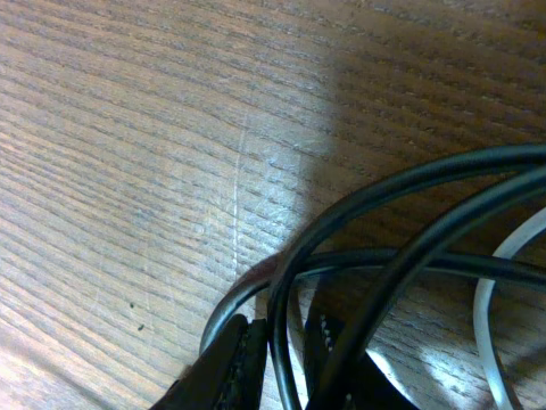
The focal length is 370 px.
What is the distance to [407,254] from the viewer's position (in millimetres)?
73

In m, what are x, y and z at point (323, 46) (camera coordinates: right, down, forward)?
(0.010, -0.032, 0.074)

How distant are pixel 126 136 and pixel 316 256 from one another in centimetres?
5.9

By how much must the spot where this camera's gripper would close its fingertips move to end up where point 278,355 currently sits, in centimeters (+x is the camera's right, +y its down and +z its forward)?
(-0.1, 0.6, 0.2)

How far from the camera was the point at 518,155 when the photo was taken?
65 mm

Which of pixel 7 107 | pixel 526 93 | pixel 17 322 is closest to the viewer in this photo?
pixel 526 93

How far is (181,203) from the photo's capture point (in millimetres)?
99

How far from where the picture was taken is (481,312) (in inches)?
3.04

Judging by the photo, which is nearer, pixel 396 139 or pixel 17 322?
pixel 396 139

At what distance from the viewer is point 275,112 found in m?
0.082

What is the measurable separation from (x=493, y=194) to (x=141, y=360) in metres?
0.117

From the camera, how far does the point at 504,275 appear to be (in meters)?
0.072

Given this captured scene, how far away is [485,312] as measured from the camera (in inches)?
3.04

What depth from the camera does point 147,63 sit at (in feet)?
0.293

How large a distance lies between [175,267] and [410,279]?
0.065 metres

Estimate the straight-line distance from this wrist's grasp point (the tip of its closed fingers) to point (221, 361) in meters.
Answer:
0.030

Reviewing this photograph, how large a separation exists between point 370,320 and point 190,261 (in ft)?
0.175

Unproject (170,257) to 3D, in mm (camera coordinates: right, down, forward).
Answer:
(-29, 15, 107)

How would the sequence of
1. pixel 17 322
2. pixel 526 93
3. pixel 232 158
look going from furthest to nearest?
pixel 17 322 → pixel 232 158 → pixel 526 93

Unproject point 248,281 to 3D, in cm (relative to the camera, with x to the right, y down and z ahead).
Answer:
(-0.6, 2.0, 9.8)

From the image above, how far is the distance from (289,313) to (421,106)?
0.197 feet

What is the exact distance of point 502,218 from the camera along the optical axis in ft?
0.233

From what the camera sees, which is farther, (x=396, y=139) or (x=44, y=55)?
(x=44, y=55)

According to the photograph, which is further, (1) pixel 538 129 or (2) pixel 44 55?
(2) pixel 44 55

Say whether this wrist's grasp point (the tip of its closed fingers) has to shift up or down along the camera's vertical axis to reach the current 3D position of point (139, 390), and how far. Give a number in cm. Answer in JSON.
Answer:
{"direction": "down", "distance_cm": 3.2}

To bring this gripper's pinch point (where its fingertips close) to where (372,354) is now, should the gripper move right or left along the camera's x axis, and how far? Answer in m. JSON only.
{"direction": "right", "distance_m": 0.023}
